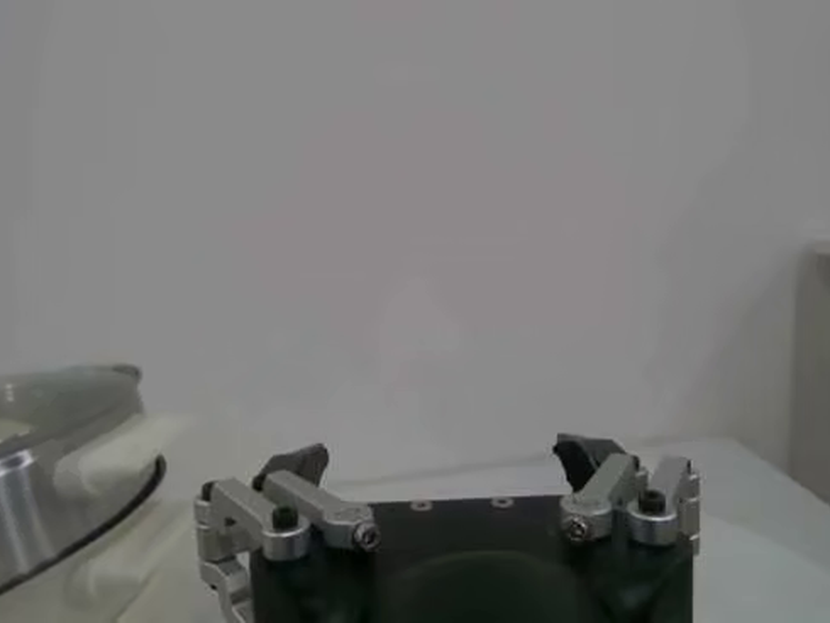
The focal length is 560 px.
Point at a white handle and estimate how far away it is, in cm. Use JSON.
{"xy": [121, 454], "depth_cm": 33.0}
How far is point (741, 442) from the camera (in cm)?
70.3
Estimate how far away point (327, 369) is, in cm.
67.7
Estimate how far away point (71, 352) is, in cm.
67.4
